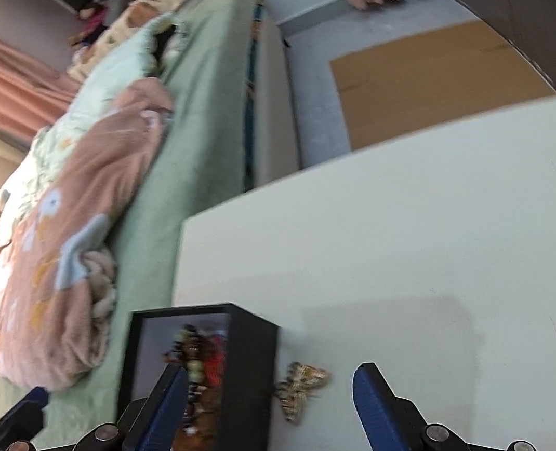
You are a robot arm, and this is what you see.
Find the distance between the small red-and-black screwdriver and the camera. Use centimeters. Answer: not visible
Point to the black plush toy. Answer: not in the image
does the spot at pixel (368,389) sit closer to the lens than the spot at pixel (37,369) does
Reply YES or NO. Answer: YES
Give me the range from the camera to the spot at pixel (124,53). Use centimeters. Answer: 72.6
Find a black box. Give the pixel, then the depth in centimeters. Answer: (247,398), 17.0cm
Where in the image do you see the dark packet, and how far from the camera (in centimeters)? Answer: not in frame
